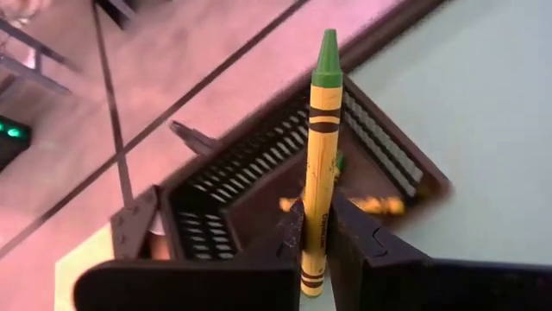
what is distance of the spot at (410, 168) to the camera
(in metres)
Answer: 0.169 m
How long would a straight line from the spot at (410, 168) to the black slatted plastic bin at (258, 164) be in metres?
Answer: 0.109 m
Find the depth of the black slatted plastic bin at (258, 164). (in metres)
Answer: 0.220 m
